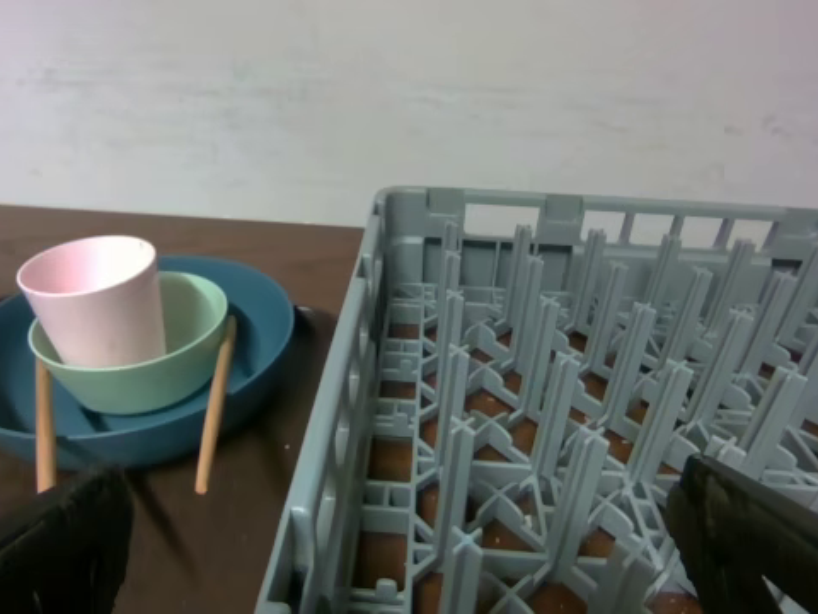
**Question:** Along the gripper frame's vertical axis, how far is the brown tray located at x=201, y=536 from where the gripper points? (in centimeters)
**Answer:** down: 15.0 centimeters

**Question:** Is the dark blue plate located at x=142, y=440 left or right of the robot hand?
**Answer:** left

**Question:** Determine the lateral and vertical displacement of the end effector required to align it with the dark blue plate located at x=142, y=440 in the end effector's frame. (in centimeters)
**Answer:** left: 12.8 centimeters, then down: 10.9 centimeters

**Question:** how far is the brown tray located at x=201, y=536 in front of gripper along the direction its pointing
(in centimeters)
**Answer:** approximately 13.1 centimeters

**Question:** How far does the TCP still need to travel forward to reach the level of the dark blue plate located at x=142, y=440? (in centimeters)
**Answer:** approximately 15.4 centimeters

